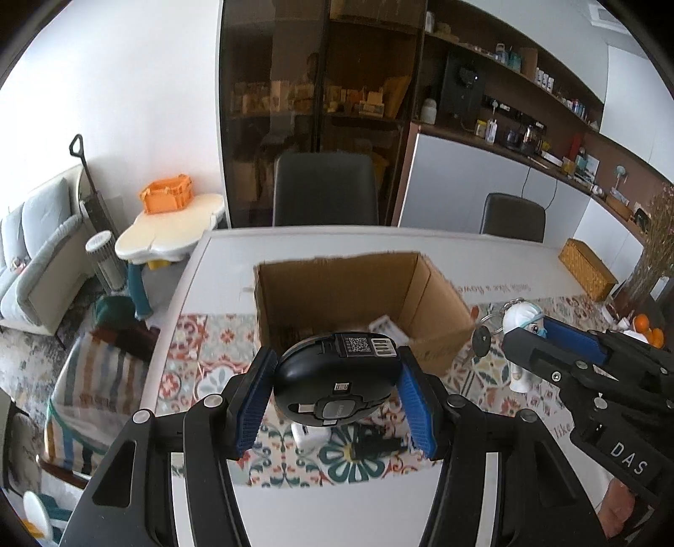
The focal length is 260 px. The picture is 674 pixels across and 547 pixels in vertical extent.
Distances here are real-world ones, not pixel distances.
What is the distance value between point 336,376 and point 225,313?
0.403 metres

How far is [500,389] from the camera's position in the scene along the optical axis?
0.359 metres

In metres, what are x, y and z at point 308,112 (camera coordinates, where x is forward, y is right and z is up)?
(0.965, -0.118, 0.778)

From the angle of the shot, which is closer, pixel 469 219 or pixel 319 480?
pixel 319 480

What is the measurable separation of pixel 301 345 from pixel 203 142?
5.212 feet

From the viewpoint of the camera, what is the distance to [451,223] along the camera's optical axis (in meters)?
1.227

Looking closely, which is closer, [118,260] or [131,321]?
[131,321]

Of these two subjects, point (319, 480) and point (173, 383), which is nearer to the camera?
point (319, 480)

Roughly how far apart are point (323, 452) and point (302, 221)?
80.2cm

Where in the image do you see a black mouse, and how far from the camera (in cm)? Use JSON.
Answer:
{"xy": [337, 379], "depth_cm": 9.8}

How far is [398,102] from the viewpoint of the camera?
36.61 inches

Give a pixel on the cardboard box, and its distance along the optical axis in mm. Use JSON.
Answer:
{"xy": [362, 295], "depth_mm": 390}

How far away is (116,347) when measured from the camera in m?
0.342

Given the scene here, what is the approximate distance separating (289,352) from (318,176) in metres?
0.891

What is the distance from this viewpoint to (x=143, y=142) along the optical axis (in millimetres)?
1091

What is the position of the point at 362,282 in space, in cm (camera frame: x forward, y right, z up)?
(37.3, 4.0, 0.5)

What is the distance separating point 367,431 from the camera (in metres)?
0.312

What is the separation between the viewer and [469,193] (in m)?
1.113

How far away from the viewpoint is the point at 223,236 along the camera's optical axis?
62.9cm
